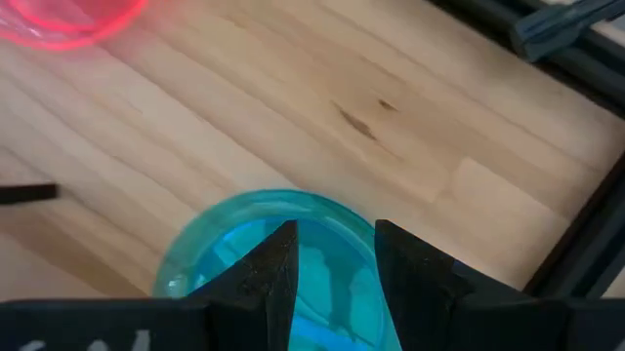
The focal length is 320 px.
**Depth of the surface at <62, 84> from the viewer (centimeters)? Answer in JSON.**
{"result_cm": 21.2}

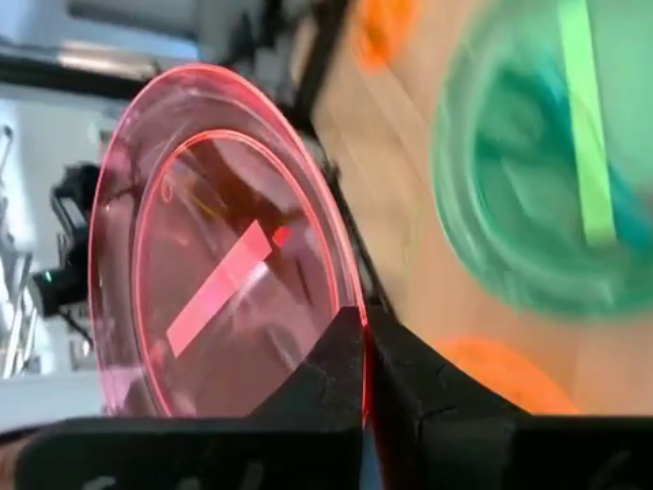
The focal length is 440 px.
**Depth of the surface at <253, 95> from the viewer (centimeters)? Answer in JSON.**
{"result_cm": 13.9}

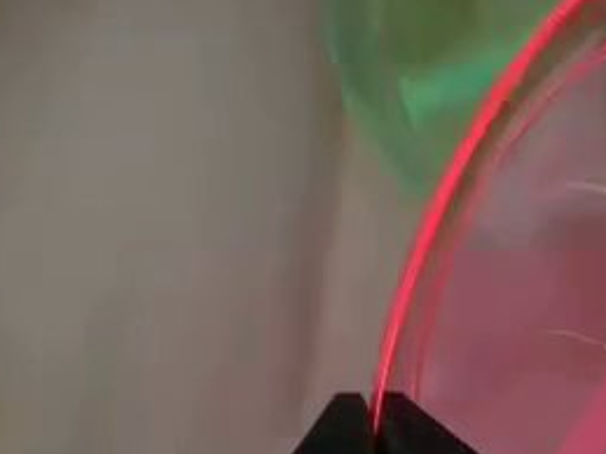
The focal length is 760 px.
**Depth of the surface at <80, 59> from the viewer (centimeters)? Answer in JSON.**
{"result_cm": 24.8}

